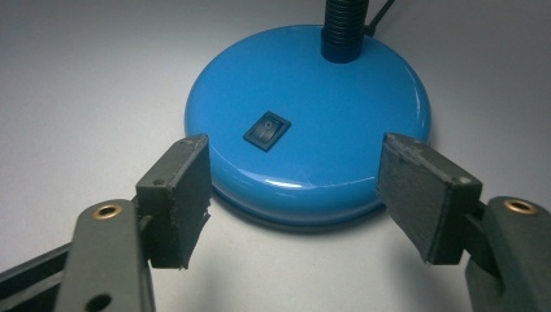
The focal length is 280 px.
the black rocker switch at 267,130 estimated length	2.1 centimetres.
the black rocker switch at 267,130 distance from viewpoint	14.2 centimetres.
